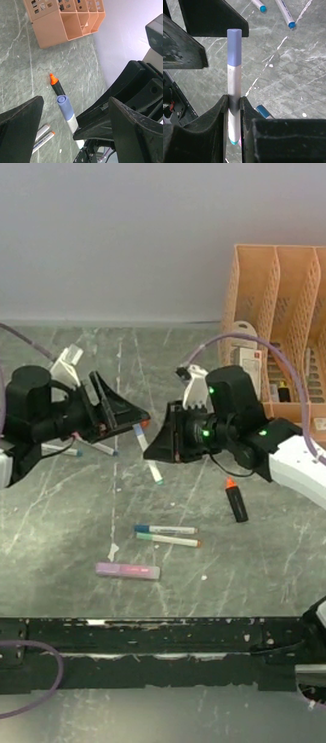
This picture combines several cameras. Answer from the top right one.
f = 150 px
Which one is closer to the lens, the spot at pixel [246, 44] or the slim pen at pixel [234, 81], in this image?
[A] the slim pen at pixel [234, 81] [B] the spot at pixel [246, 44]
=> A
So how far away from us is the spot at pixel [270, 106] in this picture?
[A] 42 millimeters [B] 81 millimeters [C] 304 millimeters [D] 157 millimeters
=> C
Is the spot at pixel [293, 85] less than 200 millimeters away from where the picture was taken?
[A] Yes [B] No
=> B
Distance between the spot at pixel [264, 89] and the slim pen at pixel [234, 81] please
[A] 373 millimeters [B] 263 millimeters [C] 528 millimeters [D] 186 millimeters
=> D
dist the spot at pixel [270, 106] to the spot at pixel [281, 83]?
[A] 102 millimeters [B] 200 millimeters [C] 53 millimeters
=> C
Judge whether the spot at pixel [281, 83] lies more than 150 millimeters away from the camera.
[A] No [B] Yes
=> B
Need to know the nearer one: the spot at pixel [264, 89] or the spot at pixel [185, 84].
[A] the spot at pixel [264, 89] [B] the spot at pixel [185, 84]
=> A
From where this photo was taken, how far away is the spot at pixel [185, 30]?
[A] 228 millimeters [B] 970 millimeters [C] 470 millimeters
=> C
